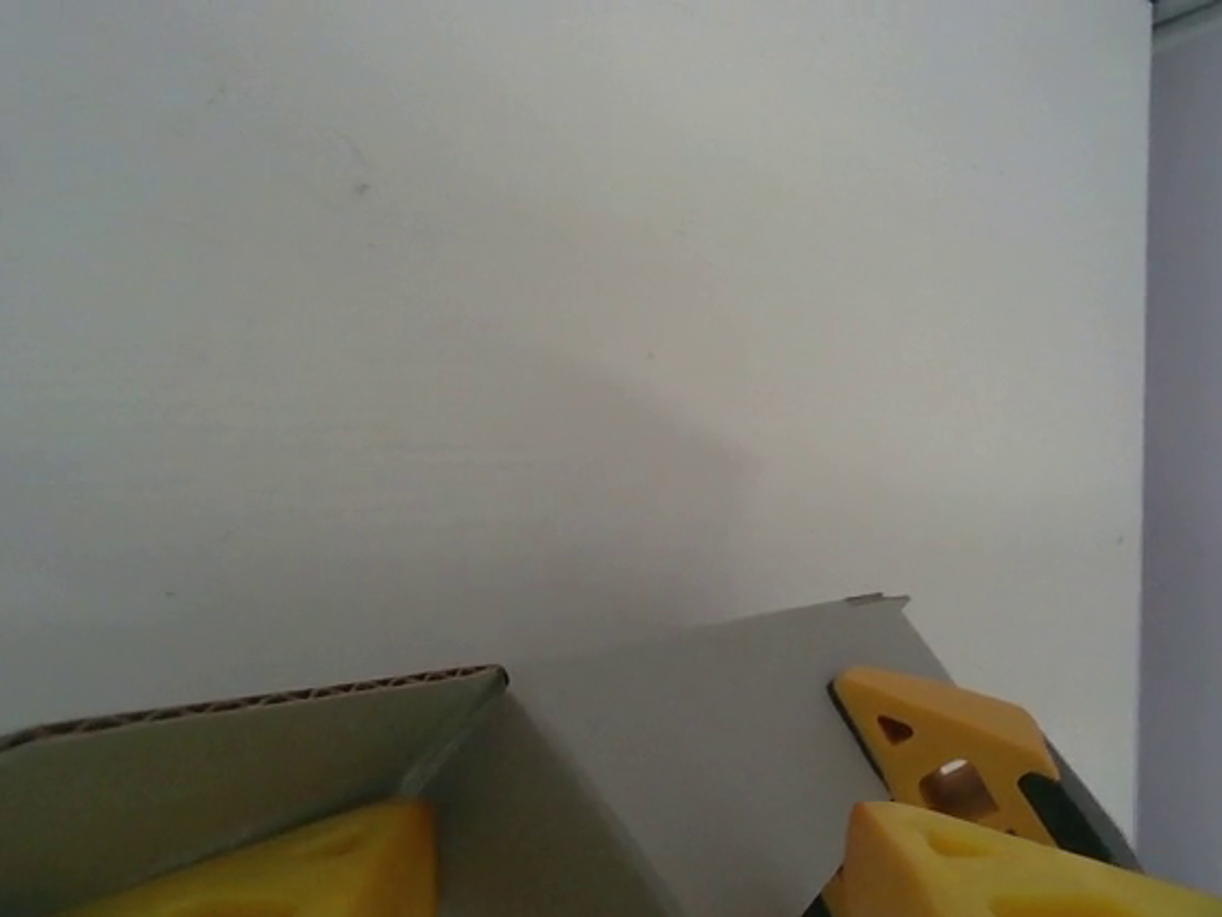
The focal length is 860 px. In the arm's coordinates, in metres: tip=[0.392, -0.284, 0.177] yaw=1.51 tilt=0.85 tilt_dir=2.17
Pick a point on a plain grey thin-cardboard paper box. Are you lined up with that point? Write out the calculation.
Plain grey thin-cardboard paper box: at (643, 800)
Spot straight below the gripper: (656, 839)
Offset right in the image ≈ 0.001 m
Offset up in the image ≈ 0.003 m
Image right, in the arm's axes = (cos(yaw), sin(yaw)) = (cos(1.51), sin(1.51)) = (0.061, 0.998)
Image up, in the arm's axes = (-sin(yaw), cos(yaw)) = (-0.998, 0.061)
Move = offset right × image right + offset up × image up = 0.001 × (0.061, 0.998) + 0.003 × (-0.998, 0.061) = (-0.003, 0.001) m
Target = tip + move = (0.392, -0.284) + (-0.003, 0.001) = (0.389, -0.283) m
Distance to move = √((-0.003)² + 0.001²) = 0.003 m
Lined up (within 0.02 m)? 0.003 < 0.02, so yes
